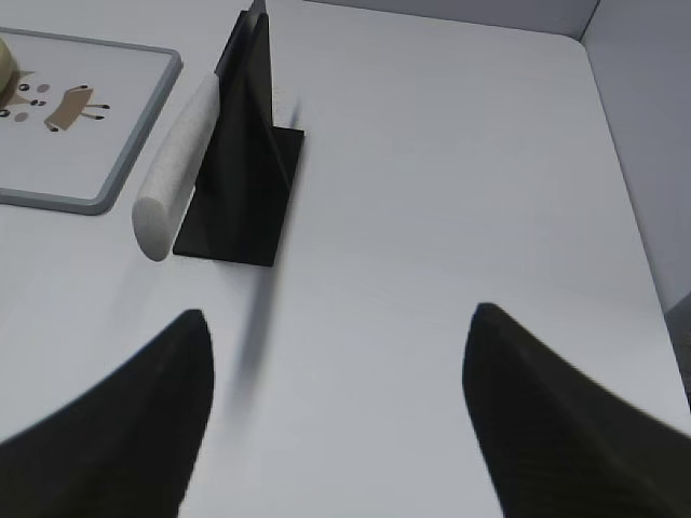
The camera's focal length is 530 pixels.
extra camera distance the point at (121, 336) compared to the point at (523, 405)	27.6 centimetres.
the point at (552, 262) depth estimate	43.7 centimetres.
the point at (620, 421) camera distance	7.7 centimetres.
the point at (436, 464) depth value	33.5 centimetres.
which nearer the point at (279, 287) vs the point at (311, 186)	The point at (279, 287).
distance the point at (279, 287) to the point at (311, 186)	10.9 centimetres.
